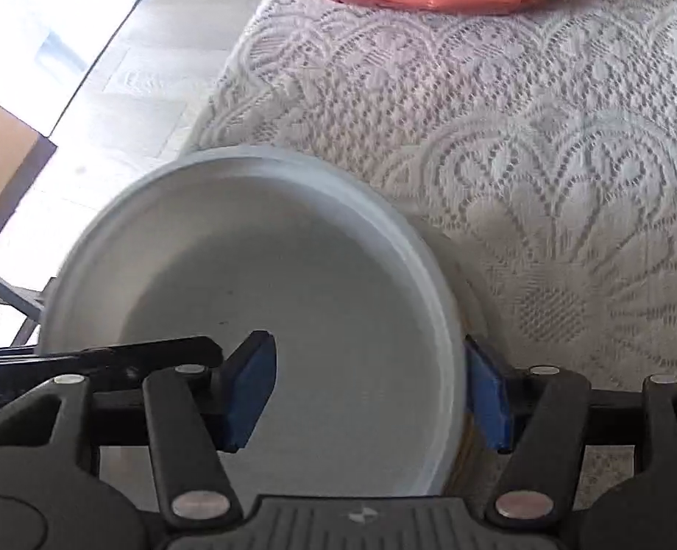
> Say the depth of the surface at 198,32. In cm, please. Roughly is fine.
It's 106 centimetres away.
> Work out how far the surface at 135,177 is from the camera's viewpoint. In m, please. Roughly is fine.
About 0.96 metres from the camera.
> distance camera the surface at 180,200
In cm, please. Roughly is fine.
Looks like 15 centimetres.
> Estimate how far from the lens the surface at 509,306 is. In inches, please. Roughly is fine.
Around 11 inches.
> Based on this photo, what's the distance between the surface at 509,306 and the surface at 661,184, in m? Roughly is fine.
Looks like 0.11 metres.
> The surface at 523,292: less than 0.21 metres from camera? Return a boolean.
False
